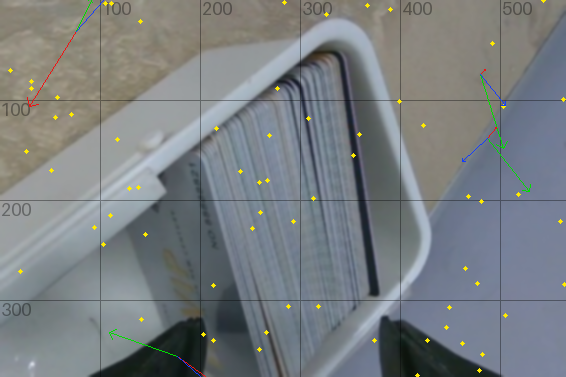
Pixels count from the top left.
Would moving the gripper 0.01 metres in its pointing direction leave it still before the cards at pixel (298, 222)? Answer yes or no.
yes
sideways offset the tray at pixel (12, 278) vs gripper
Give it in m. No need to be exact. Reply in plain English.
It comes to 0.05 metres to the left.
